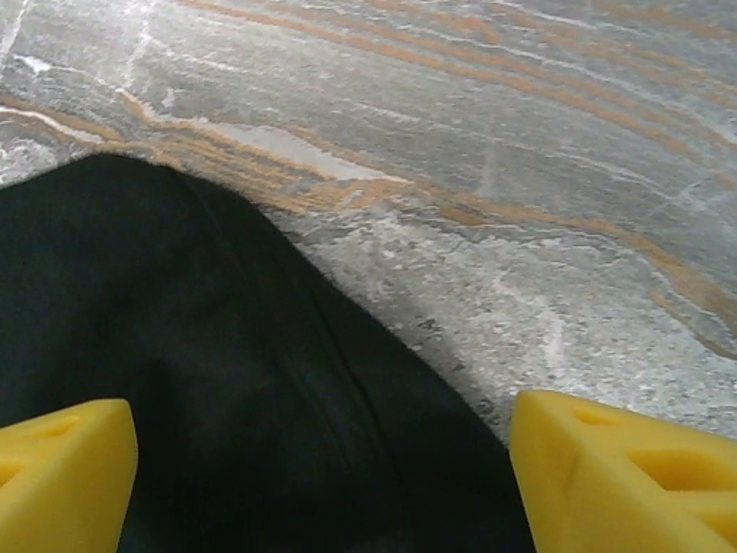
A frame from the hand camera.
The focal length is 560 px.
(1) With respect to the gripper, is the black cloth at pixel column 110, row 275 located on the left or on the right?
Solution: left
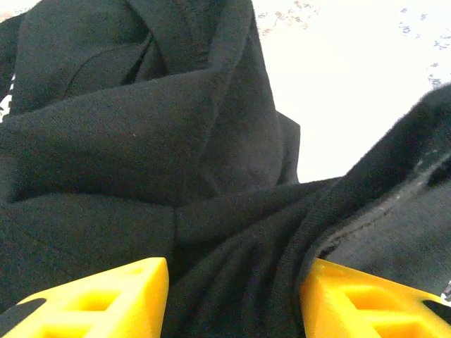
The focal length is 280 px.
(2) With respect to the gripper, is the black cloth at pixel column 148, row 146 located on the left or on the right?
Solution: left
